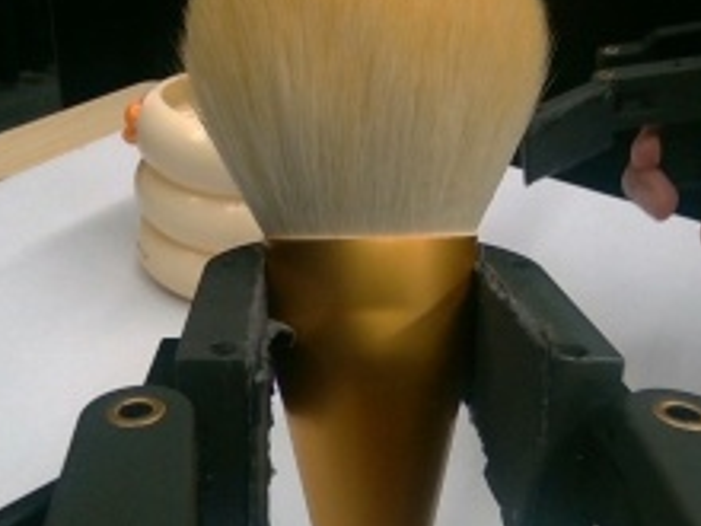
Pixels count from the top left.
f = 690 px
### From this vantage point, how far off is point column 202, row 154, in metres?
0.307 metres

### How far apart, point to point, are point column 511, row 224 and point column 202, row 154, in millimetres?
240 millimetres

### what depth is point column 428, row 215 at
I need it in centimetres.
9.0 centimetres

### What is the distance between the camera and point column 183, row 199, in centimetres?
32.3 centimetres

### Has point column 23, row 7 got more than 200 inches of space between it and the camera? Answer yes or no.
No

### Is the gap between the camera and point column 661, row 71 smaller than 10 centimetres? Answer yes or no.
No

